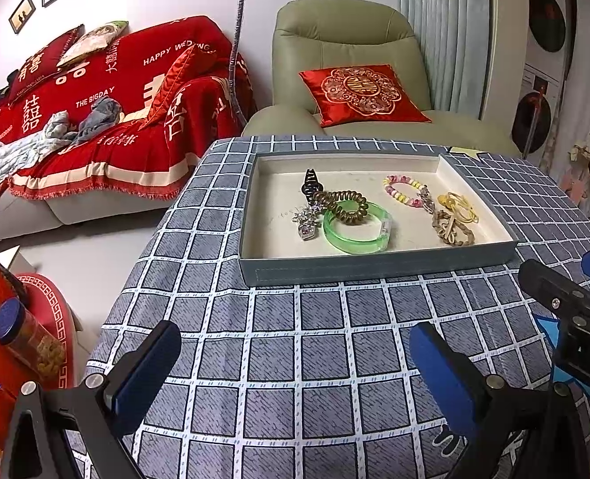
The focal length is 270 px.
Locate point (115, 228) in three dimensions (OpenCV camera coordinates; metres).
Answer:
(-0.941, -0.060, 1.217)

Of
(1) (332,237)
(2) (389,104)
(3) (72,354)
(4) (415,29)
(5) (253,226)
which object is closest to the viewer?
(1) (332,237)

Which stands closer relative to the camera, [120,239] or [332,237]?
[332,237]

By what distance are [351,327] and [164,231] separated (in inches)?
9.20

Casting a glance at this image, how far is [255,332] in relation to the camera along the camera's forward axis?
208 millimetres

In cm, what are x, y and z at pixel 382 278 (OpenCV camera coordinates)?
(8.2, 3.7, 24.5)

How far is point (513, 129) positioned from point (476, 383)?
2.044 m

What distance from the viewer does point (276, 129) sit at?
73.8 centimetres

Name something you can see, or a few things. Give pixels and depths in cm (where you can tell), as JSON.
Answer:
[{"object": "green bangle", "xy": [356, 227]}, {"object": "brown coil hair tie", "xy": [341, 202]}, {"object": "braided tan bracelet", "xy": [452, 231]}, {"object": "green armchair", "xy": [349, 74], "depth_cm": 95.0}, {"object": "pastel bead bracelet", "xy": [401, 192]}, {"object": "grey tray", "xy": [371, 266], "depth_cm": 23.1}]

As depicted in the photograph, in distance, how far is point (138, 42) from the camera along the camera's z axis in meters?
1.067

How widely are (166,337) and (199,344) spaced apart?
123mm

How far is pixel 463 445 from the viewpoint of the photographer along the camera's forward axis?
0.123m

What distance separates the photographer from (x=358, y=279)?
0.805ft

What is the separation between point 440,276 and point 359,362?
0.126 m

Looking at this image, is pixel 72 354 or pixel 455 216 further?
pixel 72 354

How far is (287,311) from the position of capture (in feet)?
0.727

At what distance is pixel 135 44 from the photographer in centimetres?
106.9

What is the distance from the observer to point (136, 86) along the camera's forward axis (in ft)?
3.858
